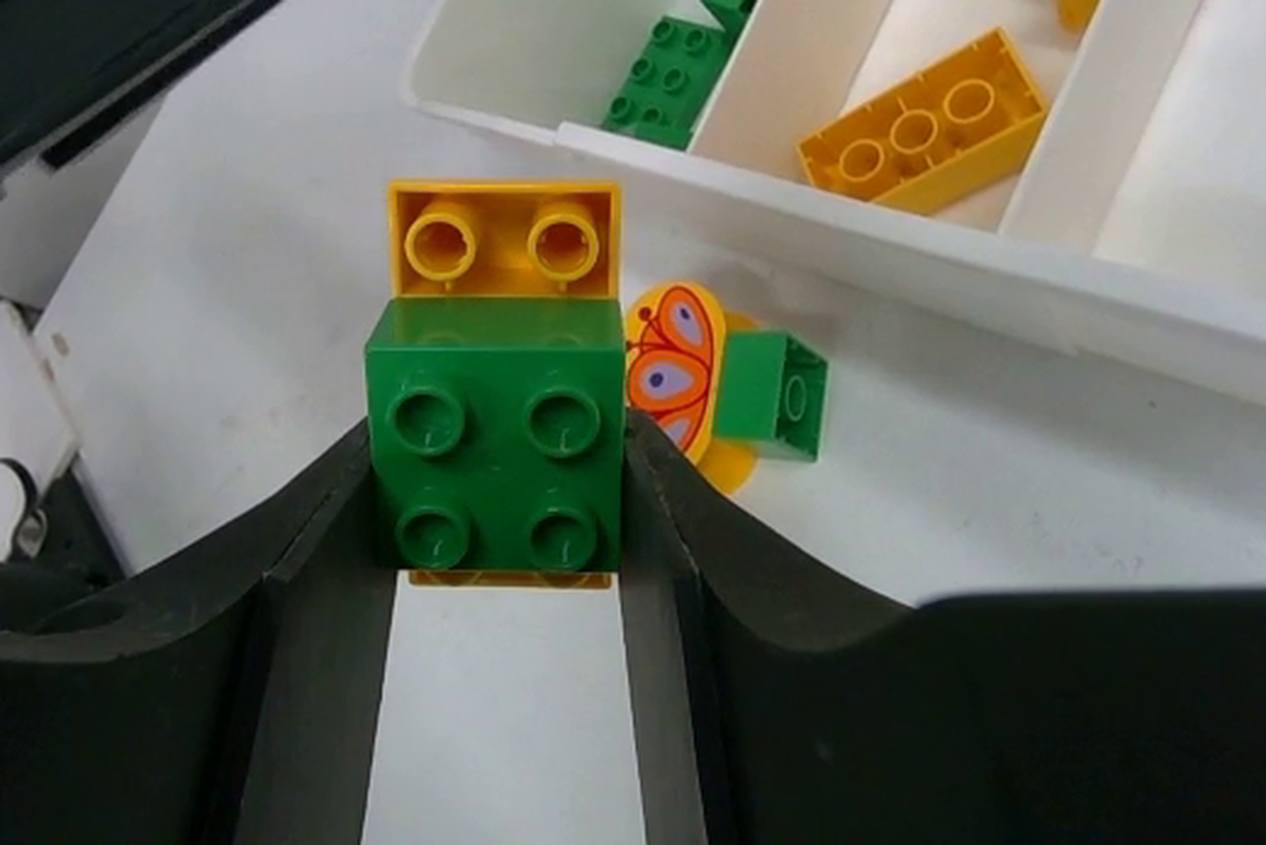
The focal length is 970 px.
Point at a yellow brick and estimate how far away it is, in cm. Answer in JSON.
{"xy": [958, 130], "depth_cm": 26.1}
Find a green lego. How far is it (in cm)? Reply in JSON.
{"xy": [493, 393], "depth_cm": 11.6}
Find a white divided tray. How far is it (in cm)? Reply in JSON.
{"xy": [1152, 239], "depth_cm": 24.3}
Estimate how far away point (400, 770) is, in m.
0.340
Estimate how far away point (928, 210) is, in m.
0.273
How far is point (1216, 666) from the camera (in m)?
0.032
